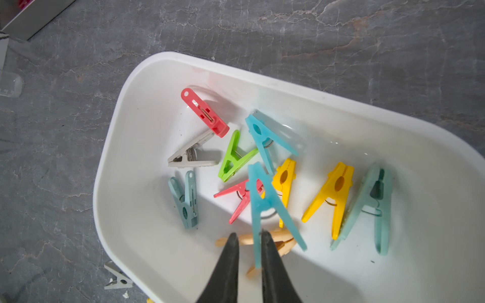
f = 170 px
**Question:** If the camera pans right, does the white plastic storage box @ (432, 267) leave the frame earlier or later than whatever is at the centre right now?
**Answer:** later

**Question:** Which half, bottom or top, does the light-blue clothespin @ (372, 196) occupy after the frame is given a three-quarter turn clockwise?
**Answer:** top

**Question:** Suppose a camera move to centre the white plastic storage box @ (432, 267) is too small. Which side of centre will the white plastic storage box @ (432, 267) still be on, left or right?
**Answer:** right

